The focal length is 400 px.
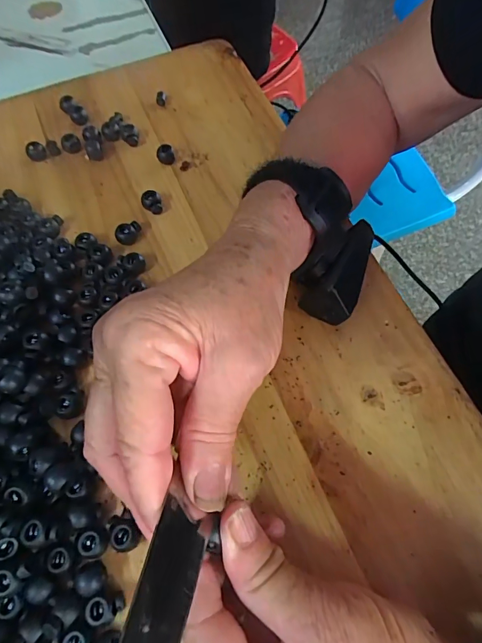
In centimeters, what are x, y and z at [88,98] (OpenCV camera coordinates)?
(-14.4, -21.0, 37.8)

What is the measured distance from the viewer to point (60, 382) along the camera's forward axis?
0.249 m

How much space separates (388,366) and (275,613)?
15.8cm

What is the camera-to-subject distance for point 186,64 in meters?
0.398

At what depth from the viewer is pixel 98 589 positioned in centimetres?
19.8

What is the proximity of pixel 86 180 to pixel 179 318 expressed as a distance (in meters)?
0.250

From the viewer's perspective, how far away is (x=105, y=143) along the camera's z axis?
0.353 m

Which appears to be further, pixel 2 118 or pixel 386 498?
pixel 2 118

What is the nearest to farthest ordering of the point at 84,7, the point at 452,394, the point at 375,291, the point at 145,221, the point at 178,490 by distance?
the point at 178,490 < the point at 452,394 < the point at 375,291 < the point at 145,221 < the point at 84,7

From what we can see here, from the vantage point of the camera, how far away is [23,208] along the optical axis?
1.040 feet

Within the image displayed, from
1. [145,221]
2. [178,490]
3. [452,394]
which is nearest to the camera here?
[178,490]

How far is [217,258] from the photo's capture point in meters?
0.163

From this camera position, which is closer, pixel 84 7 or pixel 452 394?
pixel 452 394

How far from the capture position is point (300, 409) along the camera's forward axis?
245 millimetres

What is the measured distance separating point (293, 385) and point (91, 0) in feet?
1.825

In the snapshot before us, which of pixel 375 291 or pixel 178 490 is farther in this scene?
pixel 375 291

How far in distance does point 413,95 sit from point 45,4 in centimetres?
50.0

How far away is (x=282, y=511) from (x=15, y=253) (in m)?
0.251

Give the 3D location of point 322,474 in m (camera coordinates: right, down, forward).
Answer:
(0.047, 0.088, 0.229)

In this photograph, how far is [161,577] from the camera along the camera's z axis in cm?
12.5

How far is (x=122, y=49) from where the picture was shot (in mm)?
462

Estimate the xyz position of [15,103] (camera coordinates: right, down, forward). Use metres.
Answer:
(-0.216, -0.209, 0.382)

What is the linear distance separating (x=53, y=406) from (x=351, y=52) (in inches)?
76.15
